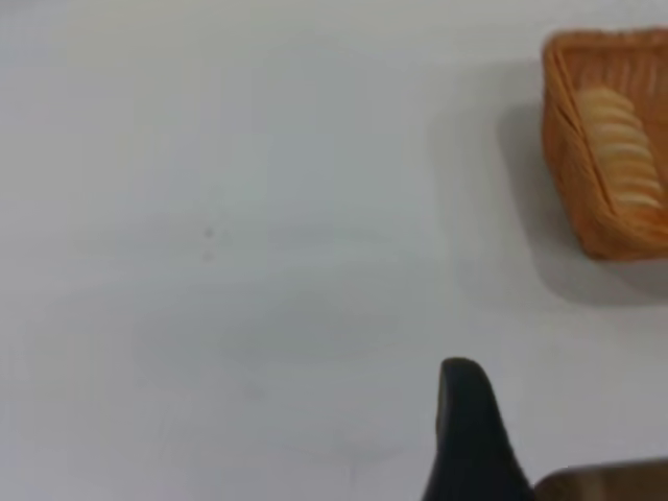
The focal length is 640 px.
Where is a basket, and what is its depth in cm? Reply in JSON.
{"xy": [585, 198], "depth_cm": 44.9}
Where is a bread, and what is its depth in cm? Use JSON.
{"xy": [621, 146], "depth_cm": 48.4}
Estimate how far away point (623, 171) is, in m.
0.47
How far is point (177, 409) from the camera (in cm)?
42.7
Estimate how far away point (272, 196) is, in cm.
51.8
